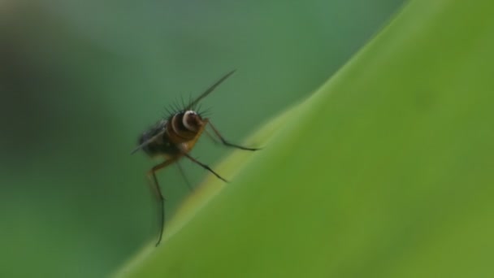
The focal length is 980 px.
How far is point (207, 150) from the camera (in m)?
0.08
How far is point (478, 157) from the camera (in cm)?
3.3
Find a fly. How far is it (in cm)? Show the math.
Position in the image: (179, 143)
Edges: (156, 244), (234, 70)
Size in pixels = sqrt((234 - 156)^2 + (244 - 70)^2) = 191 px
Actual size ≈ 1.1 cm
Distance from the camera = focal length * actual size / size in pixels = 980 * 1.1 / 191 = 5.6 cm
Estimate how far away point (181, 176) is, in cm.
7.8
